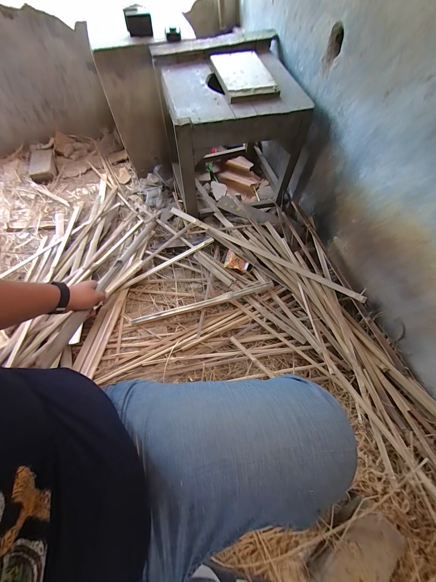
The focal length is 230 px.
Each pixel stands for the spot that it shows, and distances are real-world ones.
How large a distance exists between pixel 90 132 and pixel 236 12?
84.9 centimetres

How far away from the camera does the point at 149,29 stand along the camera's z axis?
83.0 centimetres

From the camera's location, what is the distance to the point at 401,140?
509 millimetres

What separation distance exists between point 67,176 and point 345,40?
1.20 meters

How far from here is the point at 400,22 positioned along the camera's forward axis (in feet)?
1.48

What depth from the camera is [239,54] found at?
760mm

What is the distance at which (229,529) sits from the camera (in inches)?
10.61

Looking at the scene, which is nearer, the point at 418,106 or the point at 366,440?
the point at 418,106

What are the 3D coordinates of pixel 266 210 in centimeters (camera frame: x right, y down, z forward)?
(21.6, -36.1, 102.4)

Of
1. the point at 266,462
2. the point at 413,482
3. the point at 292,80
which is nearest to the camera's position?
the point at 266,462

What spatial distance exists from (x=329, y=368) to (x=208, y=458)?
19.71 inches

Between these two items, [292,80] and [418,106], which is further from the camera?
[292,80]

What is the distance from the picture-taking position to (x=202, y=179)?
1167 mm

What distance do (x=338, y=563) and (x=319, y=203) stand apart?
3.203 ft

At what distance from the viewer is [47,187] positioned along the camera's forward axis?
3.648ft

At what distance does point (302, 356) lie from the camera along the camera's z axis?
72.1 centimetres

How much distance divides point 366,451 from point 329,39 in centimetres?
107.3

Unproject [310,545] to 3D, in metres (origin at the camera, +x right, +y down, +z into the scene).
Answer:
(0.202, 0.555, 0.500)

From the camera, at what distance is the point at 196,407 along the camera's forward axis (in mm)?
315

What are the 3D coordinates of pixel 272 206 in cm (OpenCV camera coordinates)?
(24.1, -37.3, 101.1)

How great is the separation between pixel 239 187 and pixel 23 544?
1.22 meters

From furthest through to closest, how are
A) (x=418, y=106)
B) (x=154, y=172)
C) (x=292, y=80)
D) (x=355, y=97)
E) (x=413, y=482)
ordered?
1. (x=154, y=172)
2. (x=292, y=80)
3. (x=355, y=97)
4. (x=413, y=482)
5. (x=418, y=106)

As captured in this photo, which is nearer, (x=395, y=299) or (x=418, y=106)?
(x=418, y=106)
